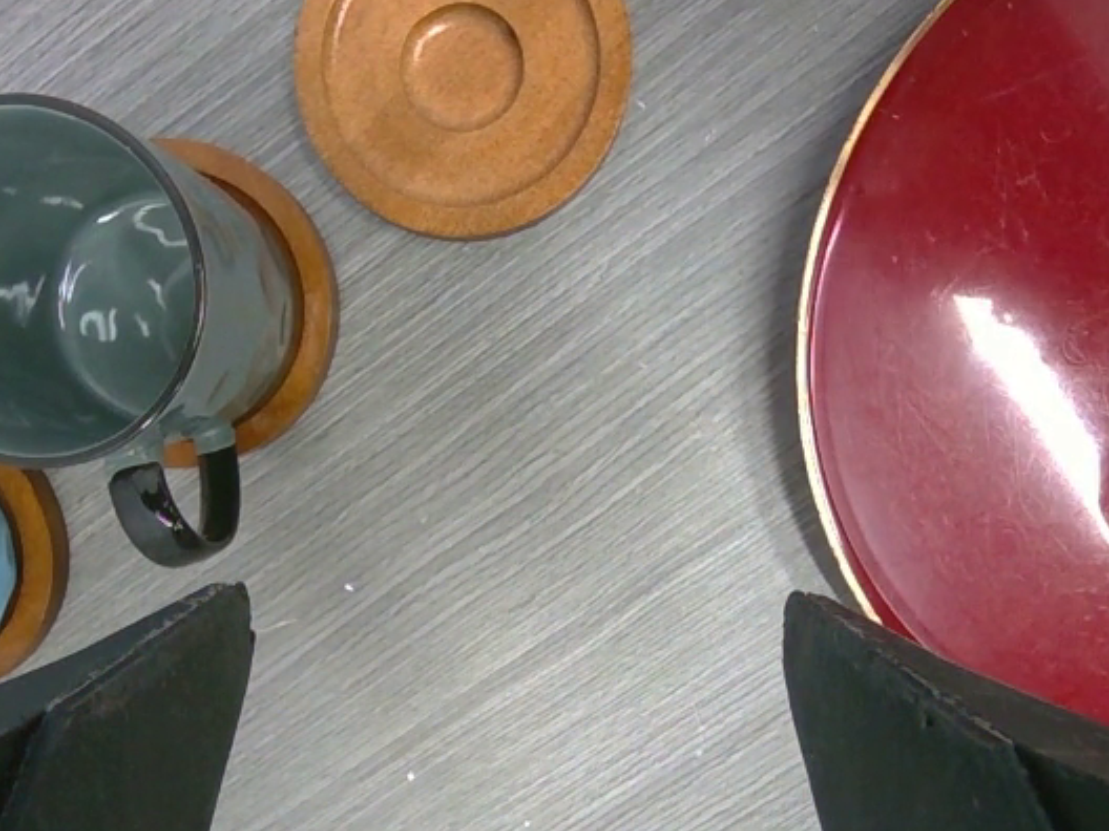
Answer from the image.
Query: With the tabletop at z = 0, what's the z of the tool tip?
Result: 16.8 centimetres.
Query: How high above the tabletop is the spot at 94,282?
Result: 1.9 centimetres.
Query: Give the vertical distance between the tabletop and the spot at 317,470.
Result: 0.0 centimetres.
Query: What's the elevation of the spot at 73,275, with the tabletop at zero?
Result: 2.0 centimetres.
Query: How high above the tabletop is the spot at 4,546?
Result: 2.1 centimetres.
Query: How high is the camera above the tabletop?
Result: 31.3 centimetres.
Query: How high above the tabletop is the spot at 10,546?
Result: 1.5 centimetres.
